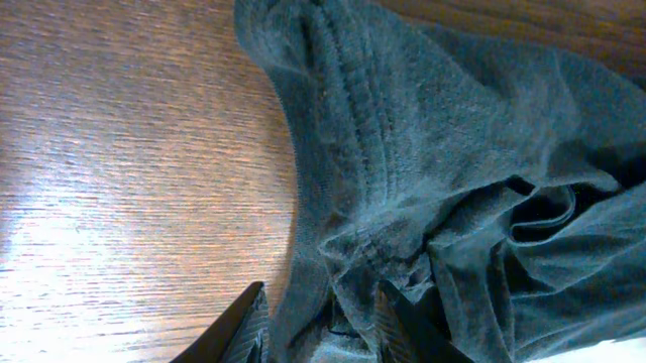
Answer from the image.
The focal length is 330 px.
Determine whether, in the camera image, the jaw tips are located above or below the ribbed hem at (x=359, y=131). below
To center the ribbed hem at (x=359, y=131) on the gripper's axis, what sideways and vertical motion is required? 1.2 centimetres to the right, 4.1 centimetres up
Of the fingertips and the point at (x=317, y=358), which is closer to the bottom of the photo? the point at (x=317, y=358)
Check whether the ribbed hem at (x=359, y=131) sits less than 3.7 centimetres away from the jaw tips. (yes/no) no
